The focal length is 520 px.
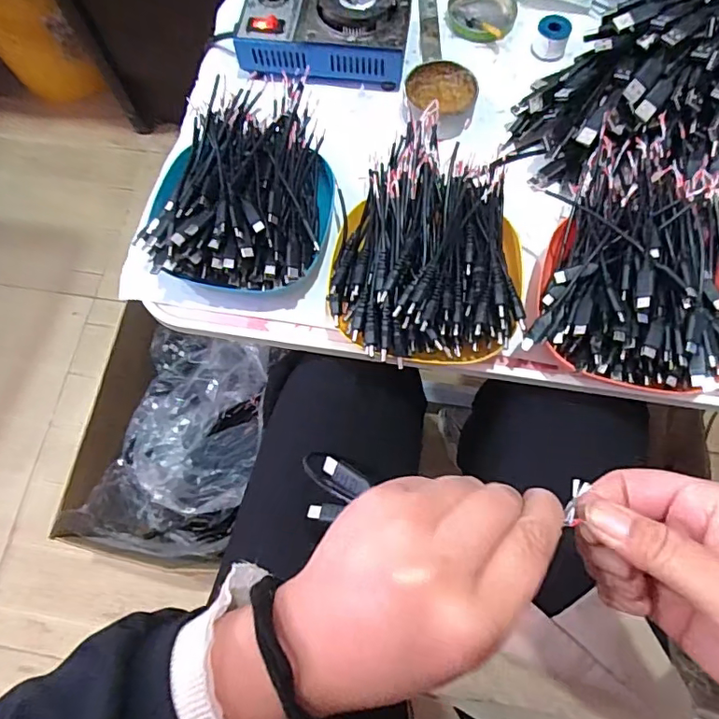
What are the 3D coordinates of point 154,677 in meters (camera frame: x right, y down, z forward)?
(-0.089, 0.139, 0.229)

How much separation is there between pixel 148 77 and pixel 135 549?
2.963ft

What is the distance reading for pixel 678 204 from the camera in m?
0.359

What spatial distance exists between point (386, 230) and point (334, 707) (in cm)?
28.4

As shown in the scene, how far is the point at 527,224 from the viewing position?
440 mm

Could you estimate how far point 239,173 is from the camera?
1.281ft

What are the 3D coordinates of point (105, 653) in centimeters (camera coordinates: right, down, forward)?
(-11.9, 13.7, 24.5)

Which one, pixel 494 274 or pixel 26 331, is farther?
pixel 26 331

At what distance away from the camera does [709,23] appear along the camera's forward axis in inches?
14.56

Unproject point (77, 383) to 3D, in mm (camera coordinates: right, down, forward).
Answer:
(-531, 45, 985)

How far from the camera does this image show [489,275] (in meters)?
0.352

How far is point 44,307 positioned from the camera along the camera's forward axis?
3.272 feet

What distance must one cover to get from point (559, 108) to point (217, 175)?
283 millimetres

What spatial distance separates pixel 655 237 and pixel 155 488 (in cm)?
52.9

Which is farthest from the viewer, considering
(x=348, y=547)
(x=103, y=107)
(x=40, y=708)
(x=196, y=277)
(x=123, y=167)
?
(x=103, y=107)

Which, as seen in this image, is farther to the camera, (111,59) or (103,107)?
(103,107)

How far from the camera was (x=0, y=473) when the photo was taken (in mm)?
957

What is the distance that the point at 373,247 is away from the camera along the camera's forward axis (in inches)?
14.53

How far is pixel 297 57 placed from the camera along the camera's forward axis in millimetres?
465

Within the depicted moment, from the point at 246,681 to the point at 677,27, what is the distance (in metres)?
0.494

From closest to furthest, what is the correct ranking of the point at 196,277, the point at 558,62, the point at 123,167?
the point at 196,277
the point at 558,62
the point at 123,167

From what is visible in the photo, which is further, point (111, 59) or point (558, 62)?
point (111, 59)

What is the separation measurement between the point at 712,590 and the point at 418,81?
1.450ft
